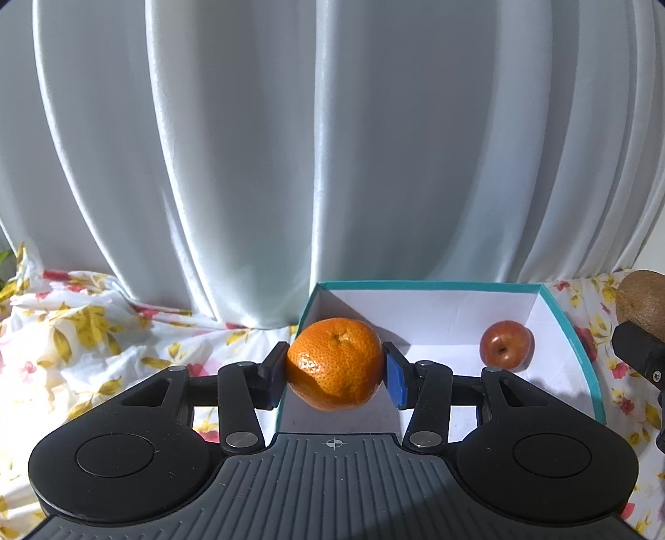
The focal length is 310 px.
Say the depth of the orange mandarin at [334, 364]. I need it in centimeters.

Roughly 11.4 centimeters.

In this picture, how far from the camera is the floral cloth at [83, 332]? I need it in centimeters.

Roughly 31.1 centimeters.

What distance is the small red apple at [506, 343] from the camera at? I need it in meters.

Roughly 0.323 meters.

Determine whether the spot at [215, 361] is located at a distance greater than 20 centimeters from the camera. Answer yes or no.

Yes.

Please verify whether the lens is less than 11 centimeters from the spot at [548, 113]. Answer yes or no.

No.

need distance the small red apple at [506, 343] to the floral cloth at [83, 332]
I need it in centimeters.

Roughly 54.0 centimeters.

